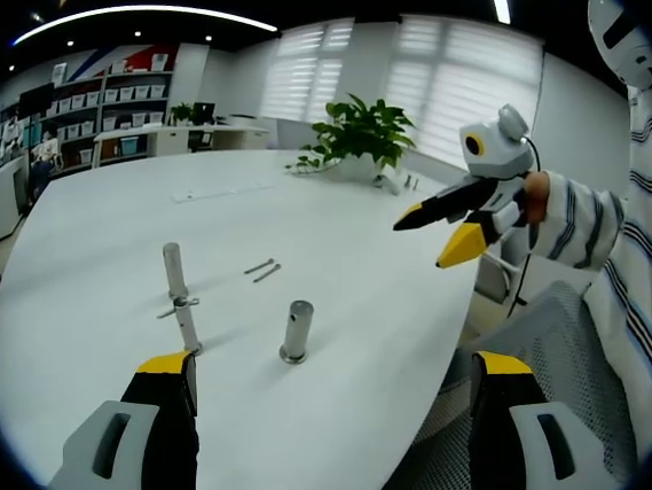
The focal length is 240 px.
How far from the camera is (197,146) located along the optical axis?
325.4 centimetres

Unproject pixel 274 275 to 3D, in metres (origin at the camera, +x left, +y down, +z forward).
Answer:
(0.070, 0.042, 0.323)

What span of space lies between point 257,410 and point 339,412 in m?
0.07

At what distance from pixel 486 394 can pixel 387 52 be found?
3.21 m

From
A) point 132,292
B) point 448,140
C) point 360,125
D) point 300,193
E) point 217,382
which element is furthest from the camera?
point 448,140

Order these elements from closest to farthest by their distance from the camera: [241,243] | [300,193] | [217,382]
[217,382] < [241,243] < [300,193]

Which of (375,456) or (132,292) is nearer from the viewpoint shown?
(375,456)

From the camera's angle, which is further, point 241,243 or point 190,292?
point 241,243

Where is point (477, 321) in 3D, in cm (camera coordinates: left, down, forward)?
(-113.4, 56.9, 150.6)

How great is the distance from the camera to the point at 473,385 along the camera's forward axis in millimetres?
86

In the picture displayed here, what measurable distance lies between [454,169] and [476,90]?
35.87 inches

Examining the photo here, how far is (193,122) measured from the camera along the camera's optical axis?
2.80 meters

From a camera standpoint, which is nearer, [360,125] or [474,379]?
[474,379]

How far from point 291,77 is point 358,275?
390.2 cm

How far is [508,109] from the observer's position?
0.17m

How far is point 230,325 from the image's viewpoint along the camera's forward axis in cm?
23.1

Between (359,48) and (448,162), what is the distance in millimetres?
1878

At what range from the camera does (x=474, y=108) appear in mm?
1791

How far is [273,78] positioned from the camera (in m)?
3.38

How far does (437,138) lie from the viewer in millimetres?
2135

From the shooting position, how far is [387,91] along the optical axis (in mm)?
2317

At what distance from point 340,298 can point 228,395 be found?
18.6 centimetres

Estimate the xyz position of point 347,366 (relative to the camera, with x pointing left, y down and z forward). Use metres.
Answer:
(-0.021, 0.119, 0.218)
